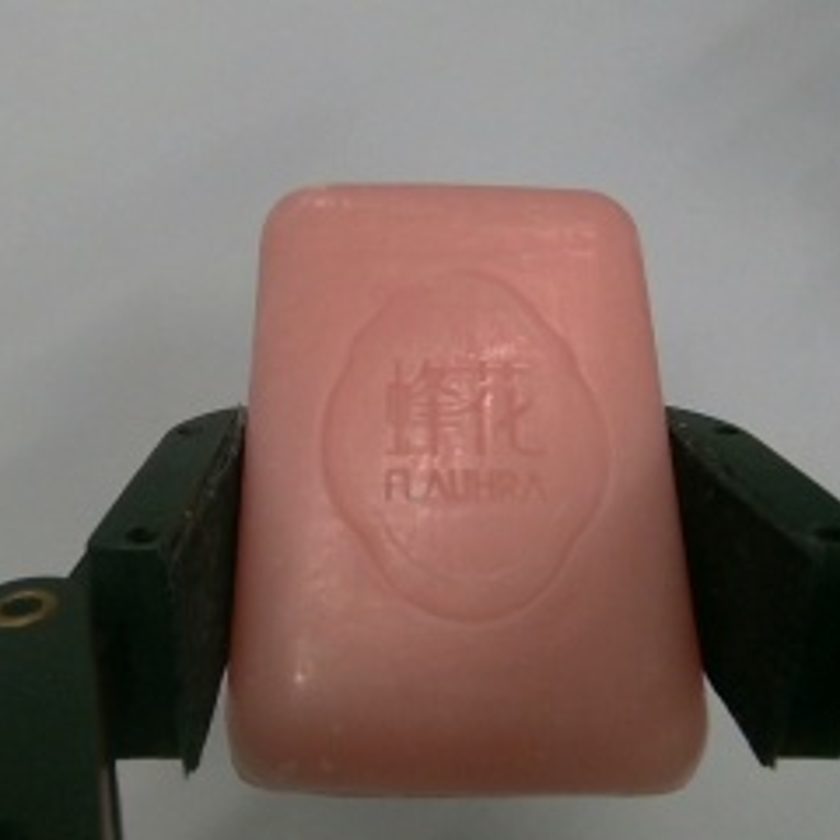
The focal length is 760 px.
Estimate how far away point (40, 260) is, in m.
0.189
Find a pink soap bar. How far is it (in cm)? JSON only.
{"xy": [467, 638], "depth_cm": 7.6}
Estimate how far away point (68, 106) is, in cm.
21.1
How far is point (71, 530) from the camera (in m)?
0.161
